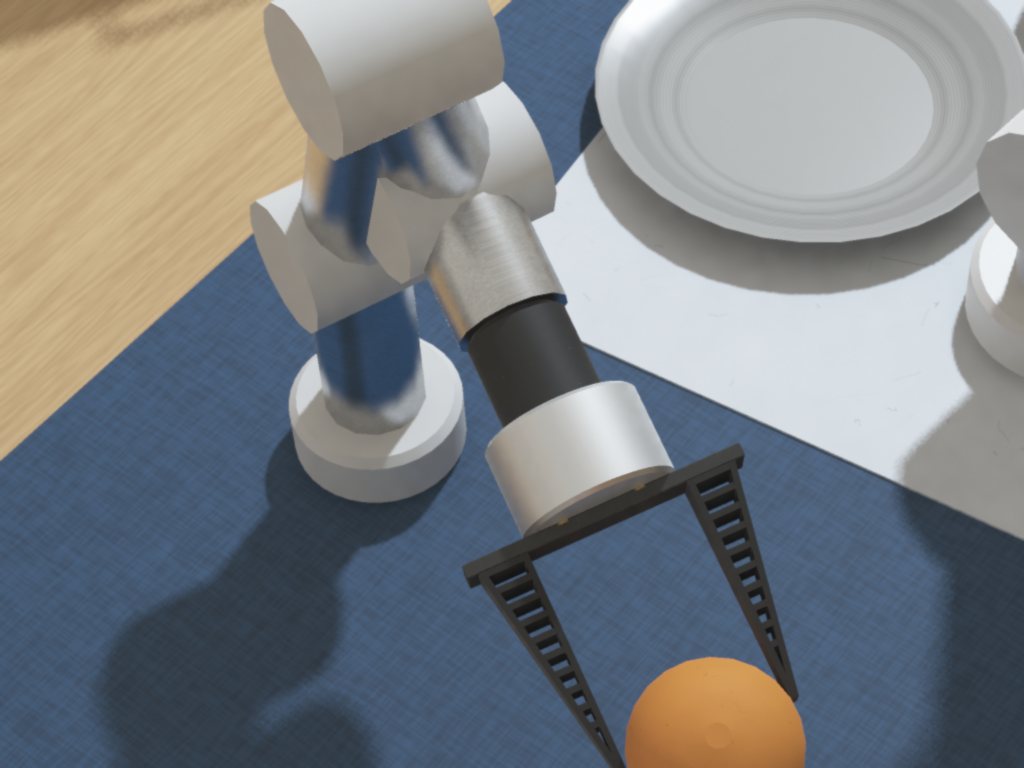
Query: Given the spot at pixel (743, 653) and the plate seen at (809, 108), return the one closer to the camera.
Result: the spot at pixel (743, 653)
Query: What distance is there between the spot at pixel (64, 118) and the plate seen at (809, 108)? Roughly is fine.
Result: around 43 inches
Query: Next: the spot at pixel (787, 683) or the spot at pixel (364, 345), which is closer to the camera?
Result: the spot at pixel (787, 683)
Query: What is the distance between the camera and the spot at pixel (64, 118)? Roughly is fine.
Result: around 90 inches
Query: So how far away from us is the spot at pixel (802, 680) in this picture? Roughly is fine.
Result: around 45 inches
